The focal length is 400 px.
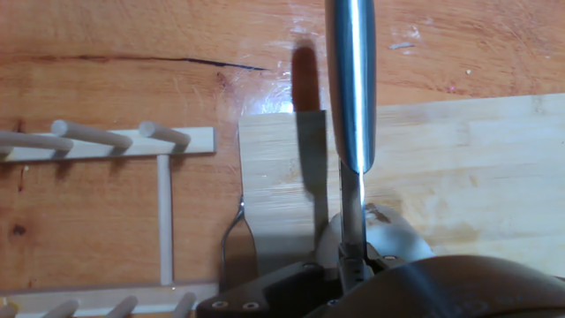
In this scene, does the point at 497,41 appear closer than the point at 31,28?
No

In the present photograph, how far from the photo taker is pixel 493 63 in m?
0.338

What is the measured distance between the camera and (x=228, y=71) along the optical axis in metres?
0.323

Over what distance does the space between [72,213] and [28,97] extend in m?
0.096

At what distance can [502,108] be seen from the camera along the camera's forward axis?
0.318 m

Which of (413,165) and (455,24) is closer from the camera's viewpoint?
(413,165)

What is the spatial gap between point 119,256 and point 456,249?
0.860 ft

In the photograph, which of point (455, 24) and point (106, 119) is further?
point (455, 24)

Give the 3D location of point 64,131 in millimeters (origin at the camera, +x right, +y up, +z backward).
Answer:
(-112, 15, -201)

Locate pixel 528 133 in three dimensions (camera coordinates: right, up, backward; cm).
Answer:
(19.1, 2.1, -31.9)

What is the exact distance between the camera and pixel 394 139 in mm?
312

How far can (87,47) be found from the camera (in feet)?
1.036

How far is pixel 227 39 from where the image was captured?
32.4 cm

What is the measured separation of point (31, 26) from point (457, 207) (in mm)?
362

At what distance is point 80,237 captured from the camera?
1.017 feet

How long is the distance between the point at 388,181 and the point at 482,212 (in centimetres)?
7.8

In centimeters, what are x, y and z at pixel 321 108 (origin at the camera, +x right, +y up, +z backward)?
(2.7, 4.3, -32.6)

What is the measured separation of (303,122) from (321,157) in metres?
0.031

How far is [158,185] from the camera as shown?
0.307m

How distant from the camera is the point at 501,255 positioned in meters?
0.314

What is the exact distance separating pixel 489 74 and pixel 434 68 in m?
0.047
